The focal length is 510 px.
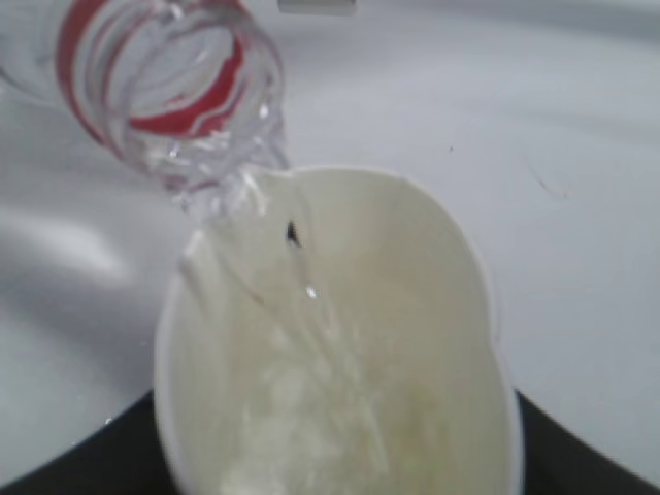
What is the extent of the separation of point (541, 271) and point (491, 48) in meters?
0.145

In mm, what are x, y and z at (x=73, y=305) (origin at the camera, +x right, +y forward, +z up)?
(-95, 190, -28)

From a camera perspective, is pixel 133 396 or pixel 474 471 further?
pixel 133 396

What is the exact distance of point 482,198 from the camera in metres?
0.213

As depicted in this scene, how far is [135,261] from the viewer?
20.2cm

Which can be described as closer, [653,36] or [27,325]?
[27,325]

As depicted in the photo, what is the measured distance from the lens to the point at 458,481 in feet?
0.346

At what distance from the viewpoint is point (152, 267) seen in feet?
0.654

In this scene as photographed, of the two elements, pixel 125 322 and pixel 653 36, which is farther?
pixel 653 36

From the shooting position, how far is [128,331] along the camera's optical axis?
183 mm

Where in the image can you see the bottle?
(166,84)

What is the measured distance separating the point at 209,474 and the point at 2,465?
90 millimetres

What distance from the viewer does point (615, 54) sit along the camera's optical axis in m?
0.277

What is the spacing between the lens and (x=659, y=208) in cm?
21.1

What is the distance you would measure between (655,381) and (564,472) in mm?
122

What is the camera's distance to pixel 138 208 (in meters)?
0.218

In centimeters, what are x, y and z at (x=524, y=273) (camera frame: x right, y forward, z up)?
(7.3, 19.1, -1.6)

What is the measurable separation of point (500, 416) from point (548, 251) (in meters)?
0.125

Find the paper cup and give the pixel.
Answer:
(340, 352)
